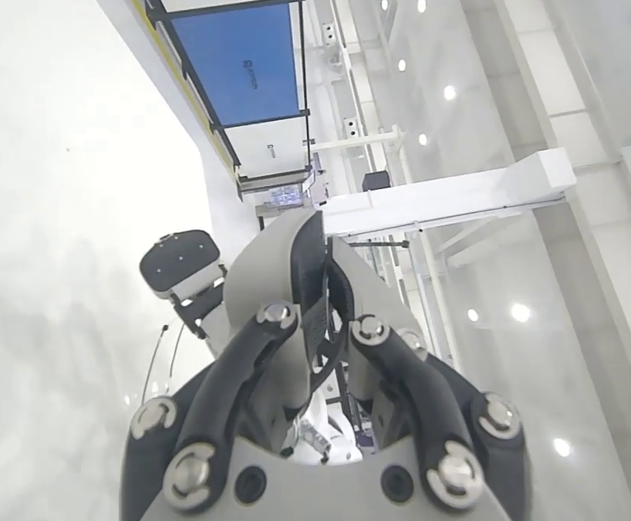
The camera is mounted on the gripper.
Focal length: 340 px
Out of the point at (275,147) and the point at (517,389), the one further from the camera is the point at (517,389).
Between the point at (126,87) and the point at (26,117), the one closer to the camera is the point at (26,117).
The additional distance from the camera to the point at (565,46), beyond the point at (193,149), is 7ft.
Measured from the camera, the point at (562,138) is 9ft away.
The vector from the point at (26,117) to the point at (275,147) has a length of 10ft.
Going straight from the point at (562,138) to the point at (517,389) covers 9ft.
